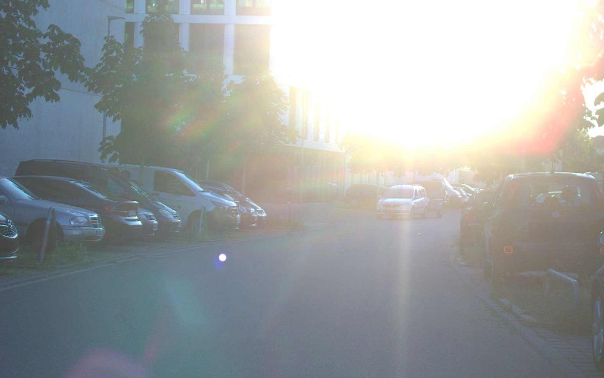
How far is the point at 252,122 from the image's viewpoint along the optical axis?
153 ft

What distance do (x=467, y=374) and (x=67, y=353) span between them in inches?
129

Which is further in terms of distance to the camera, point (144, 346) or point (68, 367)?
point (144, 346)

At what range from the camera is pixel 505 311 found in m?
13.6

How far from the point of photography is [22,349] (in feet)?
34.3

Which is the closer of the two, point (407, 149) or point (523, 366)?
point (523, 366)

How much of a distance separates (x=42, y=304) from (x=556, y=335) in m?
5.90

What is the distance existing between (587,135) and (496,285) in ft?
20.6

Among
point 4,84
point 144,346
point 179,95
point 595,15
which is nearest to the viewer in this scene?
point 144,346

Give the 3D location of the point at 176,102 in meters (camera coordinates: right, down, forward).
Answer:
(-3.28, -2.25, 32.78)

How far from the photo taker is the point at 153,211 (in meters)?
28.3

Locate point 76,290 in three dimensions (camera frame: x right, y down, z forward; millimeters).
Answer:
(-2939, 1303, 16397)

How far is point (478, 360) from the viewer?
10170 millimetres

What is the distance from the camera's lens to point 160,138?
3245 centimetres

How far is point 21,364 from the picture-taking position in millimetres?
9775

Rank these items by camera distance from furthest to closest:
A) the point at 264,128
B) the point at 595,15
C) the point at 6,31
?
1. the point at 264,128
2. the point at 6,31
3. the point at 595,15

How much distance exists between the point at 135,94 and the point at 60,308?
21.5 metres

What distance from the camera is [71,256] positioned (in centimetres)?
2066

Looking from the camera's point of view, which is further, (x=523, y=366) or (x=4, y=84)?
(x=4, y=84)

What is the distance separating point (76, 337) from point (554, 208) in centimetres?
743

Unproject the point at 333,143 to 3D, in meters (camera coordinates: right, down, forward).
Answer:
(1.96, -2.87, 79.30)

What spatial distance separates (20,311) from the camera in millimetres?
13587

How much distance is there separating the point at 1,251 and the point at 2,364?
8073 mm
